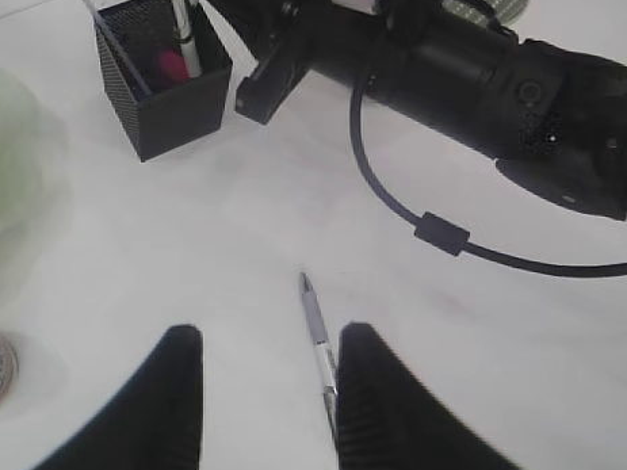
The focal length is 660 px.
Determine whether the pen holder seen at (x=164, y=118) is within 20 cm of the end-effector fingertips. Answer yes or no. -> no
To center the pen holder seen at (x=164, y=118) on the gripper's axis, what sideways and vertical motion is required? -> left: 7.3 cm; down: 4.5 cm
